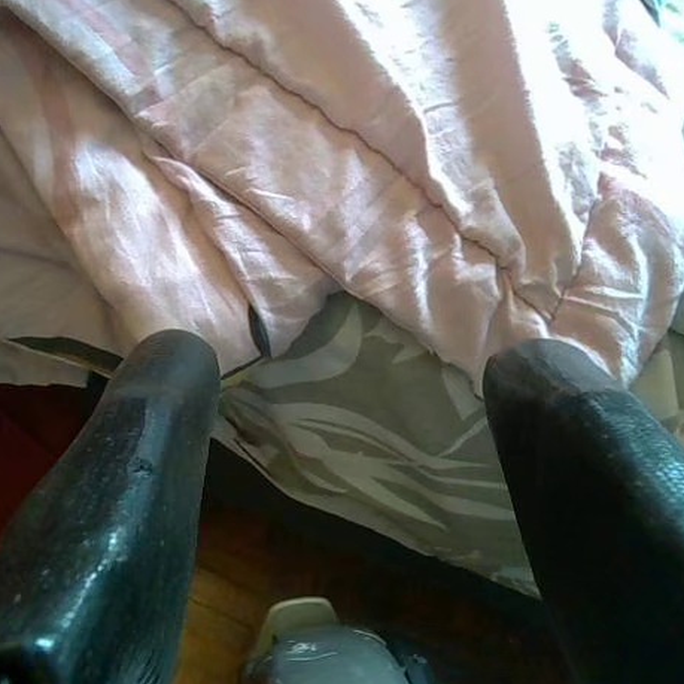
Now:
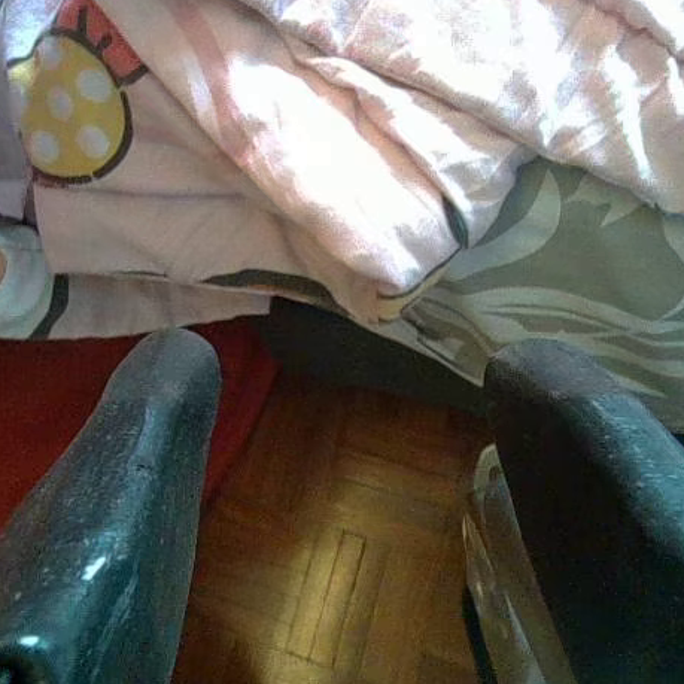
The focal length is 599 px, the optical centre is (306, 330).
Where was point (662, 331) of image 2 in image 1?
[440, 467]
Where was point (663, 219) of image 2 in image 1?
[442, 367]
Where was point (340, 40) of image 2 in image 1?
[187, 148]
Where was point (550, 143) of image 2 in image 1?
[352, 280]
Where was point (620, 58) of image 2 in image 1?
[418, 224]
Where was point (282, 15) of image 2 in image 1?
[138, 113]
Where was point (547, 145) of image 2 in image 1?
[349, 280]
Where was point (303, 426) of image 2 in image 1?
hidden
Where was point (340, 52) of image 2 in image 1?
[185, 158]
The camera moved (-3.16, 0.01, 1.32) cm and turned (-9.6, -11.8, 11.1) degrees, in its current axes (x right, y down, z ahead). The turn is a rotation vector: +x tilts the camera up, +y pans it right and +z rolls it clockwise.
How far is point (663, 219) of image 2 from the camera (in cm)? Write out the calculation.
Match in image 1: (442, 367)
Lens distortion: too large to triangulate
Depth by eye ≈ 24.1 cm
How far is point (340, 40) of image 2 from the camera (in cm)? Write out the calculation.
Match in image 1: (187, 148)
Lens distortion: small
With the camera's turn undone = (187, 148) rotated by (9.6, 11.8, -11.1) degrees = (264, 54)
Shift in x = 264 − 340 = -76 px
Pixels from centre = 264 − 306 = -42 px
Depth = (focal length × move right − pixels from centre × move ahead) ÷ shift = (599 × (-3.16) − (-42) × 1.32) ÷ (-76) = (-1892.84 − (-55.44)) ÷ (-76) = -1837.4 ÷ (-76) = 24.2 cm
